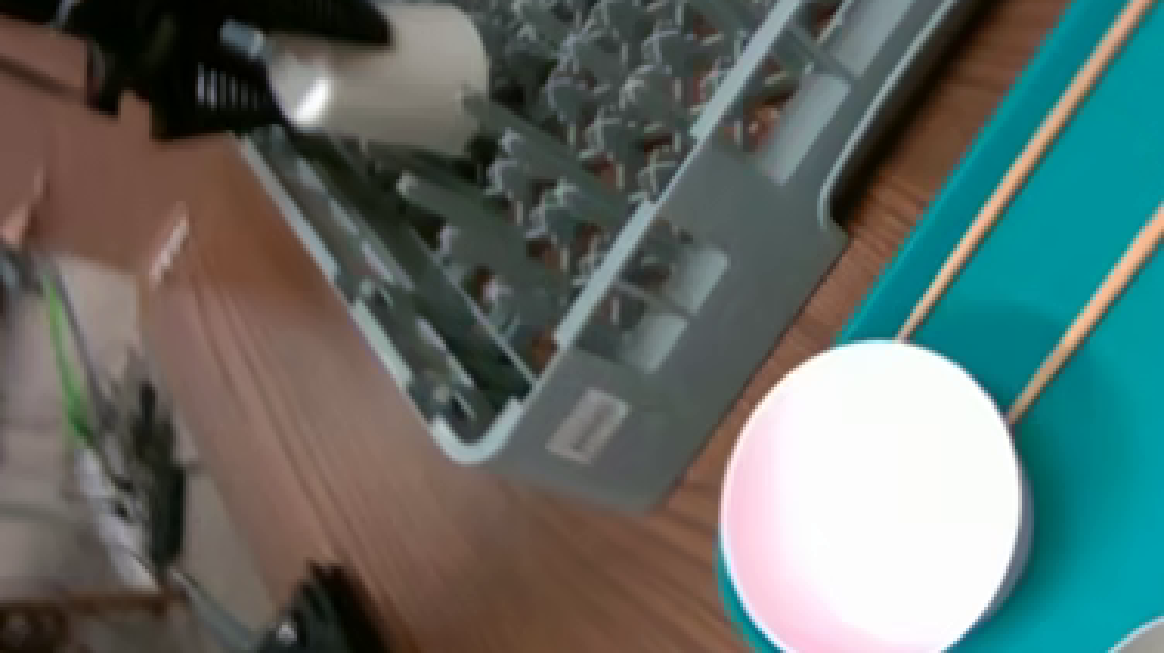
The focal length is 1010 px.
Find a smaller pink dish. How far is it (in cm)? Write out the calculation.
Pixel: (877, 505)
Edges: (759, 624), (986, 396)
Size in the image = √((986 − 759)² + (624 − 396)²) = 322 px
Real size ≈ 12.0 cm
Distance = focal length × real size ÷ size in the image = 1010 × 12.0 ÷ 322 = 37.6 cm
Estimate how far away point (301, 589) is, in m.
0.598
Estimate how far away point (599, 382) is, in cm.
41.2
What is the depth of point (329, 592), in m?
0.589
